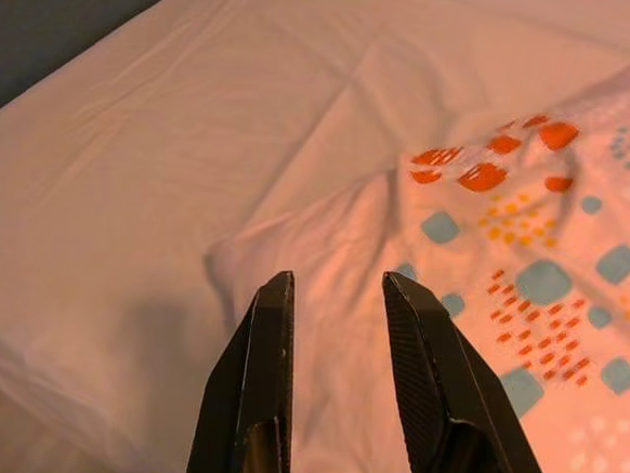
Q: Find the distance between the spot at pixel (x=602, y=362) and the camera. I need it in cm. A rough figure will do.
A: 24 cm.
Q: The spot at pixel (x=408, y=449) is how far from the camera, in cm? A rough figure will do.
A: 9 cm.
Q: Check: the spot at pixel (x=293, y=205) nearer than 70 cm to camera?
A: Yep.
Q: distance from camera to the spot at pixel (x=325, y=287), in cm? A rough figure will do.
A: 30 cm.
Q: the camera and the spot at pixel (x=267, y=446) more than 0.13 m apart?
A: Nope.
